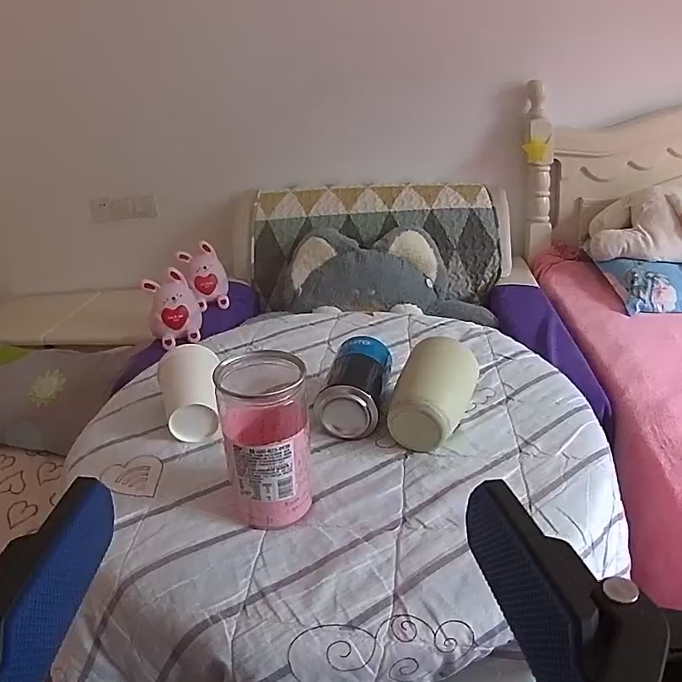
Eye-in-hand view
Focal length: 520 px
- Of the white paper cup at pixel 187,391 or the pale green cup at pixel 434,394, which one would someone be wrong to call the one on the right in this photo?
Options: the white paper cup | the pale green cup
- the white paper cup
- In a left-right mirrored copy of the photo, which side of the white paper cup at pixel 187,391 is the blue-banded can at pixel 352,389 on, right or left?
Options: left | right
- left
